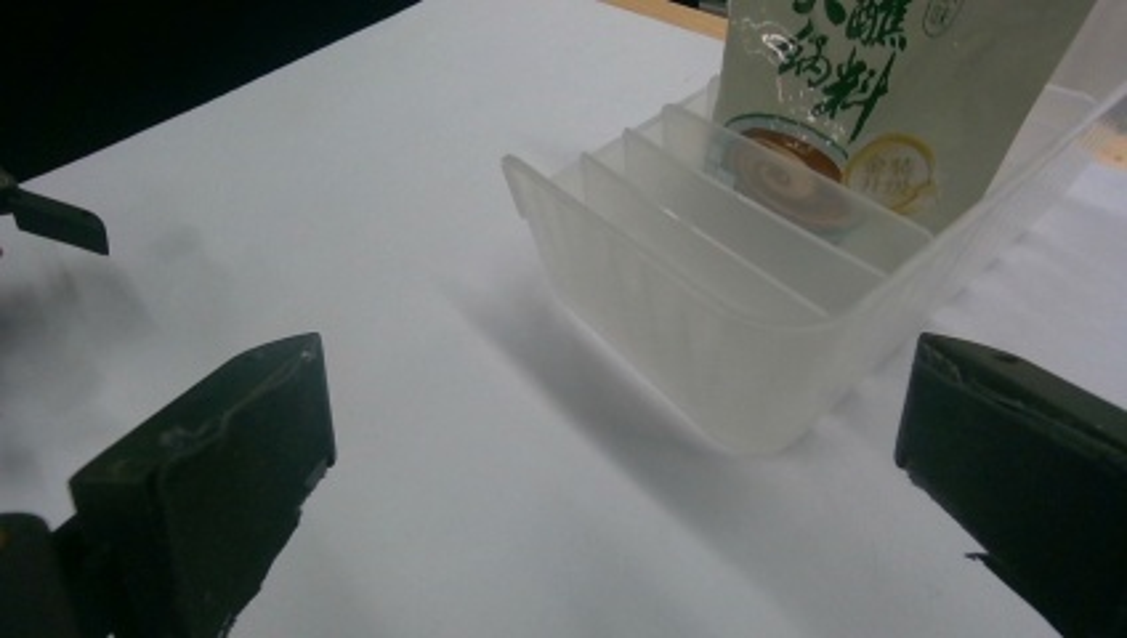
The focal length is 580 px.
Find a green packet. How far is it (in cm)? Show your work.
Pixel: (881, 86)
Endpoints: (713, 115), (1024, 115)
Size in the image = 1024 - 713 = 311 px
Actual size ≈ 10.7 cm
Distance = focal length * actual size / size in the image = 580 * 10.7 / 311 = 20.0 cm
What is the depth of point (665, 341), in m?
0.208
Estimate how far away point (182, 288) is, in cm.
31.9
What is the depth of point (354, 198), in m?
0.350
